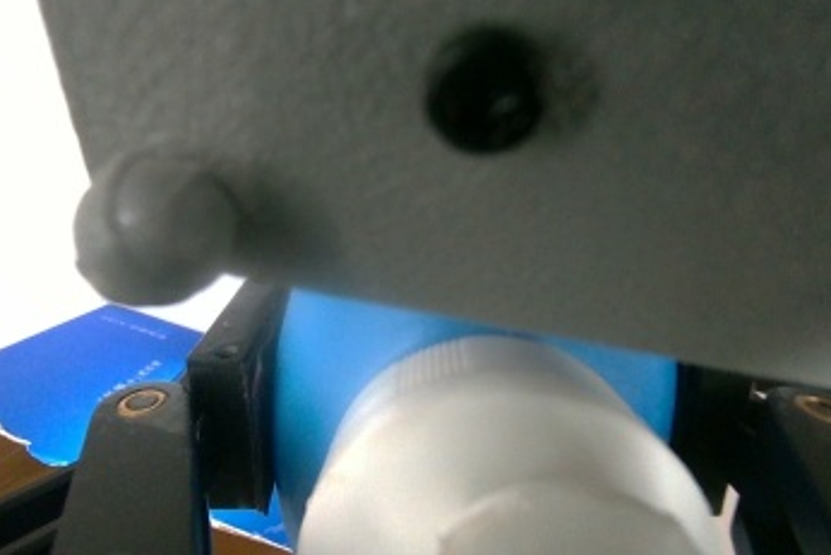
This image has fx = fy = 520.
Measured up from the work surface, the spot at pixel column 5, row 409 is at 14 centimetres.
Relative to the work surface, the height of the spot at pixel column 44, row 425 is 14 centimetres.
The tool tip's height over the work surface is 21 centimetres.
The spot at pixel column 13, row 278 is 0 centimetres above the work surface.
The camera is 32 centimetres above the work surface.
